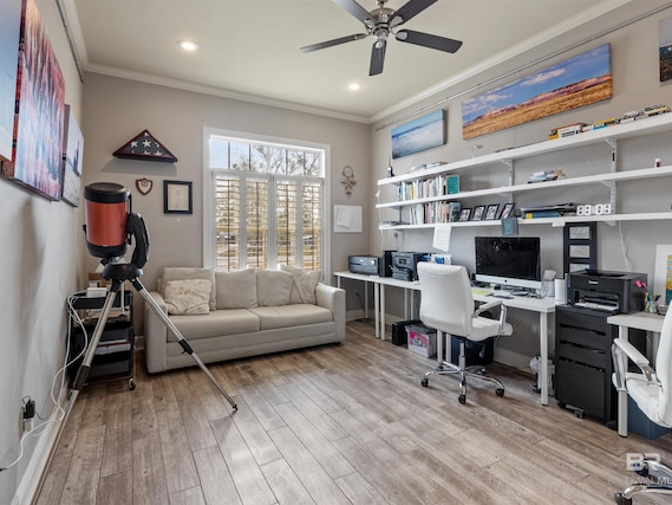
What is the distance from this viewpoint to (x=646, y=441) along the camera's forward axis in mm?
2224

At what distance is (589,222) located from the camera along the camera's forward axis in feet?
9.55

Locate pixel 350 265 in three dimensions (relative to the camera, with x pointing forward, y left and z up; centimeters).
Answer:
(499, -19, -18)

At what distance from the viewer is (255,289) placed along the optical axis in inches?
166

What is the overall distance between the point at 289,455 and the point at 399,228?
2962 millimetres

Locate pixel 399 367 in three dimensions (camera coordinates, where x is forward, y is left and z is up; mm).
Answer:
(3448, -591, -1067)

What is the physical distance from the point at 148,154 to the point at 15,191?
2576mm

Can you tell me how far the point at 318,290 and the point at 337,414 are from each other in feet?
6.56

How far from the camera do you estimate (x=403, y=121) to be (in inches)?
190

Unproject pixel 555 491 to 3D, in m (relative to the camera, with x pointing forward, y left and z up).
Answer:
(1.79, -1.05, -1.14)

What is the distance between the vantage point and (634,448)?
2151mm

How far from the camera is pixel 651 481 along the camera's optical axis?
181 centimetres

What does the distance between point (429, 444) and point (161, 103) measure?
13.6 ft

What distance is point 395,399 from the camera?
2791 mm

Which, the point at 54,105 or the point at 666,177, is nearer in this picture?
the point at 54,105

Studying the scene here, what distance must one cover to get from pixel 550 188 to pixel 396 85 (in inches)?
81.1

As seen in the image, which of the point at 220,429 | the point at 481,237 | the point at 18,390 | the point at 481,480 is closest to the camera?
the point at 18,390

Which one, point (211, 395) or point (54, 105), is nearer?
point (54, 105)

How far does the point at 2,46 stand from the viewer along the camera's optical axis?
1192mm

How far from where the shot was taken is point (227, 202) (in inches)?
174

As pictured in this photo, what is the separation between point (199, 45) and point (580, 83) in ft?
10.6

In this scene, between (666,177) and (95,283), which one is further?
(95,283)

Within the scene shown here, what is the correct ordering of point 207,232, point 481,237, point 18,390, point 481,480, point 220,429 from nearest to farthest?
1. point 18,390
2. point 481,480
3. point 220,429
4. point 481,237
5. point 207,232
